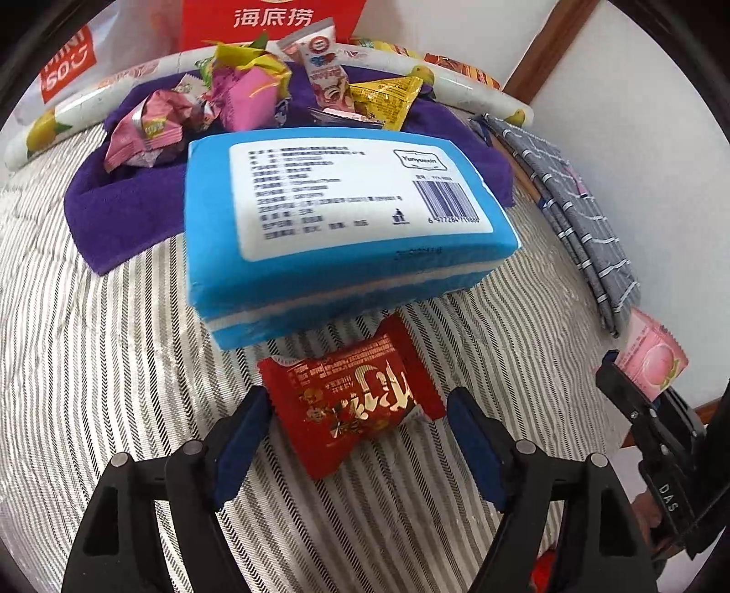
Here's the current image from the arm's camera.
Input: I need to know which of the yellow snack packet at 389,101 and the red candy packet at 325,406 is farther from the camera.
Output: The yellow snack packet
